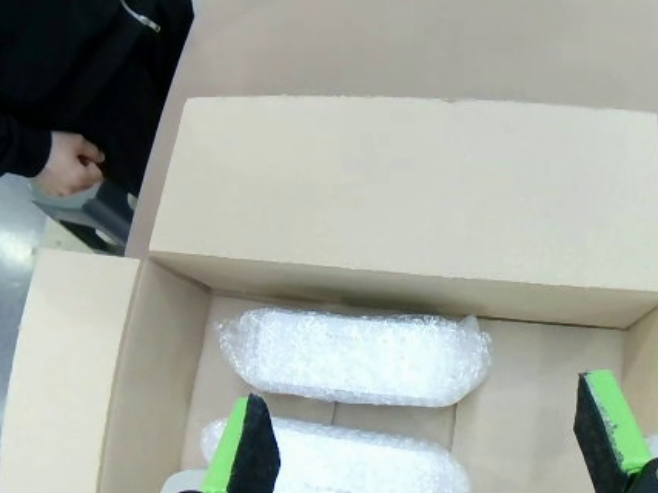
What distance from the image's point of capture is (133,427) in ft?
1.250

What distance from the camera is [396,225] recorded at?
34.1cm

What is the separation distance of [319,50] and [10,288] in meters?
1.674

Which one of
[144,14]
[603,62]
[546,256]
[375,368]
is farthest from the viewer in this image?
[144,14]

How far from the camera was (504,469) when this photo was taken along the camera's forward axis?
371 millimetres

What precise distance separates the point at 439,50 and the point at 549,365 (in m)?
0.305

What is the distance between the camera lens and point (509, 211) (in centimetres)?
32.5

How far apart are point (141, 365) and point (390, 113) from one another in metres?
0.252

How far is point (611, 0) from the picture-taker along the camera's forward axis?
0.471 meters

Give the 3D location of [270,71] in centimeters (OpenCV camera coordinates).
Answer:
(-6.1, -17.5, 54.2)

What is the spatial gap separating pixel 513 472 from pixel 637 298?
0.158 m

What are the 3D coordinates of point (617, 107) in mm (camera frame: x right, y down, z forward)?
(253, -124, 438)

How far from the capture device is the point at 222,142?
0.390 metres

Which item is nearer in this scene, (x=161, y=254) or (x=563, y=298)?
(x=563, y=298)

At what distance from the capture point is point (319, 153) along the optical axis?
0.368 meters

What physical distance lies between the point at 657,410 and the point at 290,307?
0.284 m

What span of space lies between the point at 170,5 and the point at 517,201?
0.605m

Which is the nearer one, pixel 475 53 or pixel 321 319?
pixel 321 319

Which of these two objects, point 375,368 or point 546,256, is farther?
point 375,368

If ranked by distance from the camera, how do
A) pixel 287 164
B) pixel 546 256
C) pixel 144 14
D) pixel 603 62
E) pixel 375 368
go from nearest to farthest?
pixel 546 256 < pixel 375 368 < pixel 287 164 < pixel 603 62 < pixel 144 14

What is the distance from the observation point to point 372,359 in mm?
344

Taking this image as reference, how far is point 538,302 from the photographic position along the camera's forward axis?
344 mm

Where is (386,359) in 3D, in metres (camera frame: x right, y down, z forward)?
(0.035, 0.071, 0.342)
